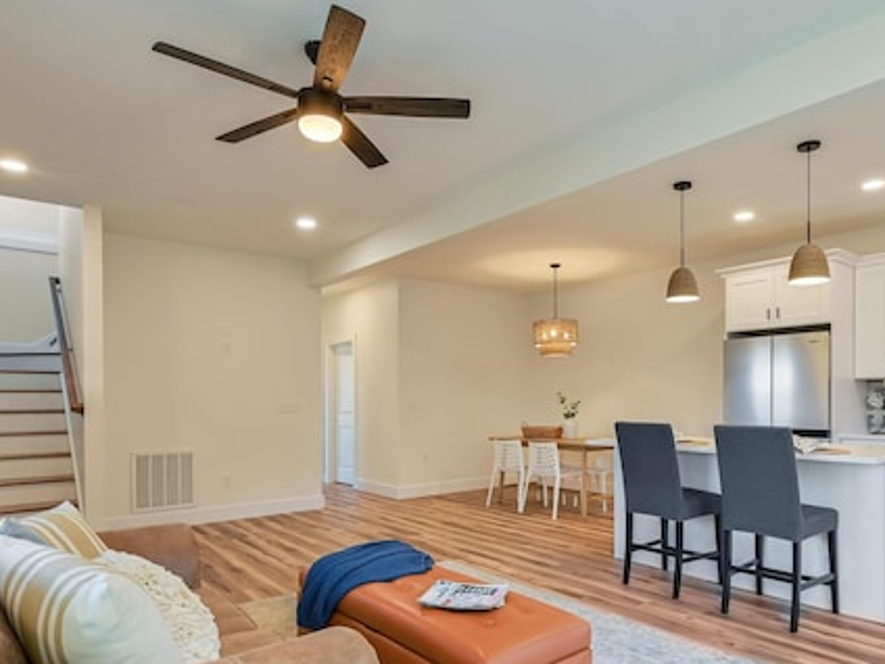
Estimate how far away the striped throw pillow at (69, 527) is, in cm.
184.0
